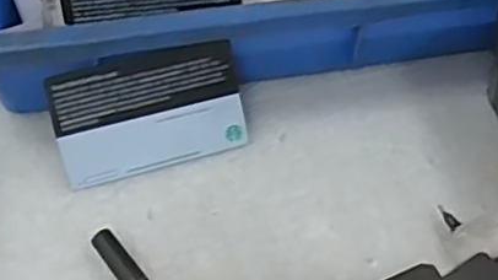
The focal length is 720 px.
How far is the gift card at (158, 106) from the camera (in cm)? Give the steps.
Edge pixels: (56, 137), (239, 87)
True span ≈ 8.8 cm
Span in the image = √((239 - 56)² + (137 - 87)²) = 190 px
Distance from the camera = focal length · true span / span in the image = 720 · 8.8 / 190 = 33.3 cm
